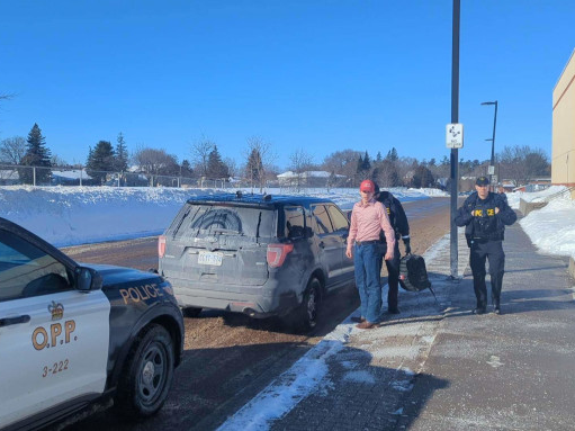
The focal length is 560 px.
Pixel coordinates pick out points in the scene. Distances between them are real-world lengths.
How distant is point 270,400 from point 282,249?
2055 mm

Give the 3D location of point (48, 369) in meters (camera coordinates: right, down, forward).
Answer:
(-1.43, 0.93, 3.34)

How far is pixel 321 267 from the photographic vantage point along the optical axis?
23.7 feet

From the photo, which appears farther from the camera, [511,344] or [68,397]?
[511,344]

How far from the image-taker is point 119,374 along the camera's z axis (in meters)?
4.03

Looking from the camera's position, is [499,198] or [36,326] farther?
[499,198]

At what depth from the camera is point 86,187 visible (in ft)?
80.7

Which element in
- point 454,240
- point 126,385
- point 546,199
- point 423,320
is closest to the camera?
point 126,385

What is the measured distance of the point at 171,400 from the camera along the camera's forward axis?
15.6ft

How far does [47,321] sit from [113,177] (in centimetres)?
2854

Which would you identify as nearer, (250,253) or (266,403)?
(266,403)

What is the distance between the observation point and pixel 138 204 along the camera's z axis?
24.8 m

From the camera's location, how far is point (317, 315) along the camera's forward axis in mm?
7276

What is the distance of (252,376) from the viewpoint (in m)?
5.37

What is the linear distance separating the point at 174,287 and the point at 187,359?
1071mm

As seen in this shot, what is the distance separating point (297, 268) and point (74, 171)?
22.7 metres

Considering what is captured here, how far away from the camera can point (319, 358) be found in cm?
579

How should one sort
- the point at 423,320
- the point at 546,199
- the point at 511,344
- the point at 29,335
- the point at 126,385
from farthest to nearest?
the point at 546,199
the point at 423,320
the point at 511,344
the point at 126,385
the point at 29,335

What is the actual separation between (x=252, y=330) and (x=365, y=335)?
139 centimetres

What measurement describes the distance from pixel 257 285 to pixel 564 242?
1110cm

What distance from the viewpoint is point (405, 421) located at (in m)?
4.32

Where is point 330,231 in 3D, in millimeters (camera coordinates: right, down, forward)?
(599, 221, 7882)

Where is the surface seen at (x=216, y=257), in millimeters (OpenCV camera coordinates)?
(-820, 481, 6457)
